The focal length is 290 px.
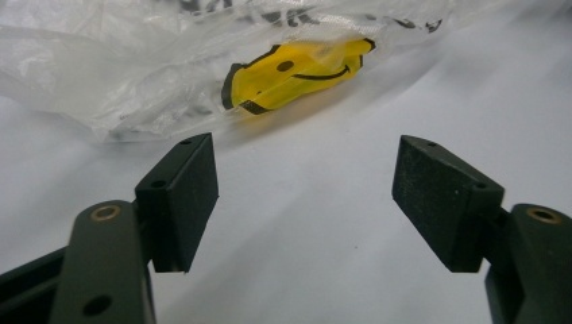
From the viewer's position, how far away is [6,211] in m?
0.14

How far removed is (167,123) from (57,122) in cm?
6.9

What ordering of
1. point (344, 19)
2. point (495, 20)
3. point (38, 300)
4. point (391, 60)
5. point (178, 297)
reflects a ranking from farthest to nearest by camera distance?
point (495, 20), point (391, 60), point (344, 19), point (178, 297), point (38, 300)

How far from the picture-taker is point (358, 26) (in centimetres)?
17.9

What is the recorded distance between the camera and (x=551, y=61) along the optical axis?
25.6cm

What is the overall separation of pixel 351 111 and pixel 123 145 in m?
0.14

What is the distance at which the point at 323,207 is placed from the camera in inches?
6.24

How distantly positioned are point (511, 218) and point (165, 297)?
0.427ft

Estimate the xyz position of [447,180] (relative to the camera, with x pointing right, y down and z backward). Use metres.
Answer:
(0.045, 0.005, -0.080)

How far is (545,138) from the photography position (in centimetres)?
20.3

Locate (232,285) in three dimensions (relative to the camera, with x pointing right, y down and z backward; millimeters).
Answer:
(-24, 56, -133)

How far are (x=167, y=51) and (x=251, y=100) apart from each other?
0.182 ft

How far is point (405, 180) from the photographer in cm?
10.0

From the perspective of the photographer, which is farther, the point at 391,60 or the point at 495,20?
the point at 495,20

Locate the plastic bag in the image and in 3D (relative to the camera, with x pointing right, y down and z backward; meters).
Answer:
[203,61], at (-0.049, -0.060, -0.173)

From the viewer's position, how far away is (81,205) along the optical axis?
0.15 meters

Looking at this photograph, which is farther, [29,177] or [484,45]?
[484,45]

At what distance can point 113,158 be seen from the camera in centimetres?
16.4
